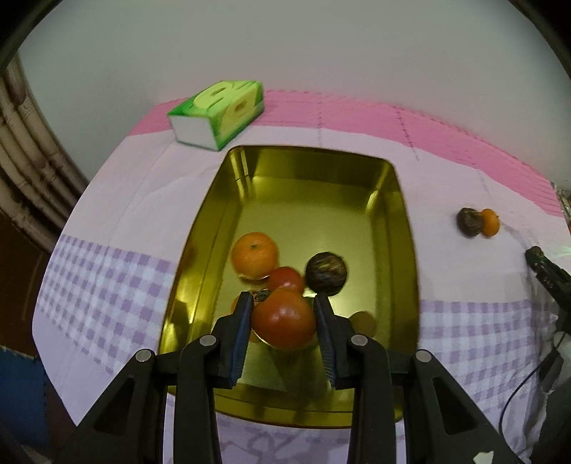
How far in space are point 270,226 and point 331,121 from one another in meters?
0.225

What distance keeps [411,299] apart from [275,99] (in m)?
0.410

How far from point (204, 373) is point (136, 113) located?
68.4 cm

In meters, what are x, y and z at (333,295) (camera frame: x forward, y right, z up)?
(0.185, 0.043, -0.046)

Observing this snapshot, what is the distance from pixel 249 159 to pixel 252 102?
14.8 cm

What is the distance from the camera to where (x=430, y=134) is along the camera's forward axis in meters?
0.311

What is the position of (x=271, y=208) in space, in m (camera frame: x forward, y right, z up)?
(0.232, -0.014, 0.037)

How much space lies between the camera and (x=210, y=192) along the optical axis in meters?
0.185

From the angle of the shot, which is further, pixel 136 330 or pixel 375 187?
pixel 375 187

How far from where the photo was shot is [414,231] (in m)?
0.215

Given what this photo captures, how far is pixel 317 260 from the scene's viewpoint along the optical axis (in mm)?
178

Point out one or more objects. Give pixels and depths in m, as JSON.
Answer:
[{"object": "red-orange fruit", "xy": [286, 319], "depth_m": 0.102}, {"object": "green tissue pack", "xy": [218, 112], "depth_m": 0.246}, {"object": "dark brown round fruit", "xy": [327, 273], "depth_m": 0.172}, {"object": "gold tin", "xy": [407, 228], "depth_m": 0.161}]

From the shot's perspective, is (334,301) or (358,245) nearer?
(334,301)

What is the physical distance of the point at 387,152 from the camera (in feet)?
0.915

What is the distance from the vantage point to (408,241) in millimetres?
159

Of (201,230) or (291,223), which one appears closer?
(201,230)

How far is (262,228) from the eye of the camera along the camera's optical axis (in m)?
0.219

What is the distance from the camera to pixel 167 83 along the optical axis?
0.368m
